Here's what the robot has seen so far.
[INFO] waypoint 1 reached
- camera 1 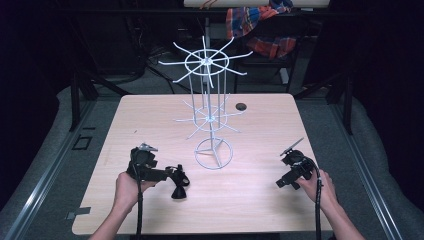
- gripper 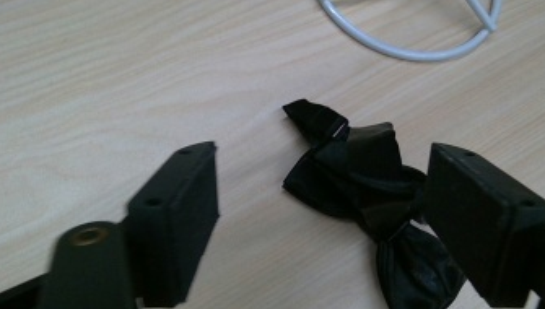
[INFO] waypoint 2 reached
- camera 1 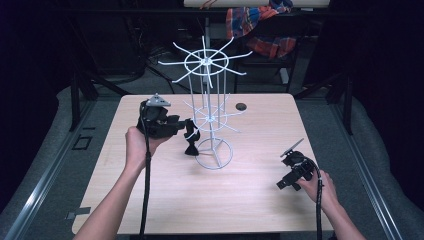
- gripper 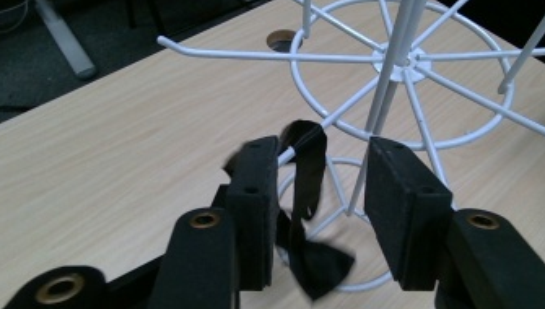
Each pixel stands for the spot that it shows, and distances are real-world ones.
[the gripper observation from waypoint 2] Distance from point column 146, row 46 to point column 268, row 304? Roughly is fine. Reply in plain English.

Around 134 cm, point to point.

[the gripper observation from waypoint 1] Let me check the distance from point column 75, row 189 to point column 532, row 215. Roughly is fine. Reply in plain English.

The distance is about 18 cm.

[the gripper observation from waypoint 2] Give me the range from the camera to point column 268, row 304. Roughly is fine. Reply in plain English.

It's about 29 cm away.

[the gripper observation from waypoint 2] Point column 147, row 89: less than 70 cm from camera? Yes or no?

yes

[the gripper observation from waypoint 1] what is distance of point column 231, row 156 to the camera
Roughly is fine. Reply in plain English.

19 cm from the camera.

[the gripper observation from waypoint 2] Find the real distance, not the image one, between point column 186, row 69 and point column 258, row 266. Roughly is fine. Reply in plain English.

Approximately 41 cm.

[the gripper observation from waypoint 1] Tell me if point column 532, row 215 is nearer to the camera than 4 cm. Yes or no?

no

